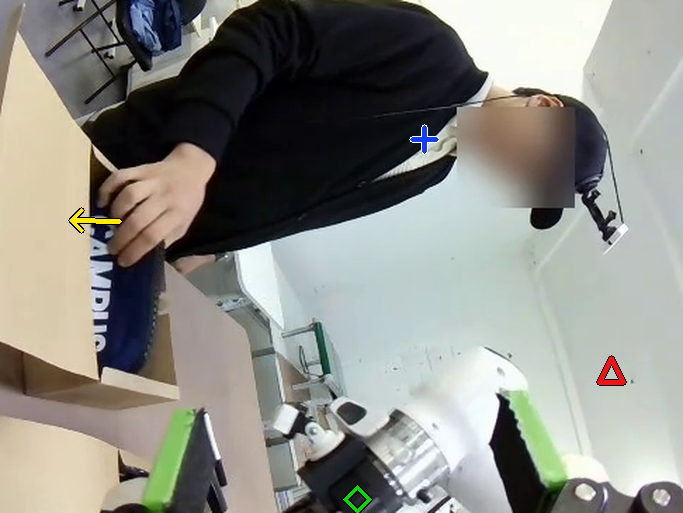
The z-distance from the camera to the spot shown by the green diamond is 16.5 inches.
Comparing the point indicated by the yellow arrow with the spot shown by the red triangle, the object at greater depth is the spot shown by the red triangle.
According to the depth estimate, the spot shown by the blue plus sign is 31.0 inches from the camera.
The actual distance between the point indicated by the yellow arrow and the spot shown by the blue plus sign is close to 21.9 inches.
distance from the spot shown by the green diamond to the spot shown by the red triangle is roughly 110.8 inches
